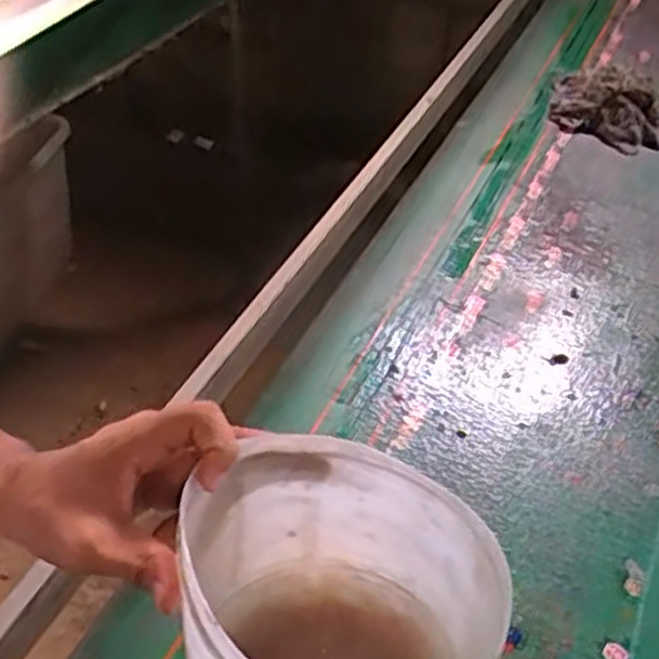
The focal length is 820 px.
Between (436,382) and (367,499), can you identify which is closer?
(367,499)

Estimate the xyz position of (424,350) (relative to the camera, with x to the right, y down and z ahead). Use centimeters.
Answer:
(8.5, 1.9, 72.9)

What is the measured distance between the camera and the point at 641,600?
0.562 m

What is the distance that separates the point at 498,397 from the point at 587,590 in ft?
0.618

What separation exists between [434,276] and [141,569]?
1.632 feet

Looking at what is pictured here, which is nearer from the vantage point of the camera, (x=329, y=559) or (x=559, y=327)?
(x=329, y=559)

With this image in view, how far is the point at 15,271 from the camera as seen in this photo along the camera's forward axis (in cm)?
203.1

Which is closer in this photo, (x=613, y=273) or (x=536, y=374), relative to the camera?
(x=536, y=374)

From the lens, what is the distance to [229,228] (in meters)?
2.511

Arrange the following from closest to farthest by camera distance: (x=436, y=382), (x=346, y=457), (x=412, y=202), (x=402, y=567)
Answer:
(x=346, y=457) < (x=402, y=567) < (x=436, y=382) < (x=412, y=202)

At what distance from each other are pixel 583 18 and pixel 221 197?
4.530ft

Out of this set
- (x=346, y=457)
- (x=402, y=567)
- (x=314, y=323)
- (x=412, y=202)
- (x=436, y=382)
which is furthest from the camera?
(x=412, y=202)

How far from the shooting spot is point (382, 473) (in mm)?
453

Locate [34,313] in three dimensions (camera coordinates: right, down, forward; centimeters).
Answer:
(-70.1, -3.2, 202.8)

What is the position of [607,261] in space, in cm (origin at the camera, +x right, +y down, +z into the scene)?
(28.8, -6.9, 84.8)

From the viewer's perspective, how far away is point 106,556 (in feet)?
1.328

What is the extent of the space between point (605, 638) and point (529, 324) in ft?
1.060

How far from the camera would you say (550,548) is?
0.593m

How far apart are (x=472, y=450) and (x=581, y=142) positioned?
51.9 cm

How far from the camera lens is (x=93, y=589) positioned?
148.1 cm

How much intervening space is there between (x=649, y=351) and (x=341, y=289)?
0.975 ft

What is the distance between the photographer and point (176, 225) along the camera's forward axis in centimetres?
256.1

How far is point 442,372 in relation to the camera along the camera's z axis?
712 mm
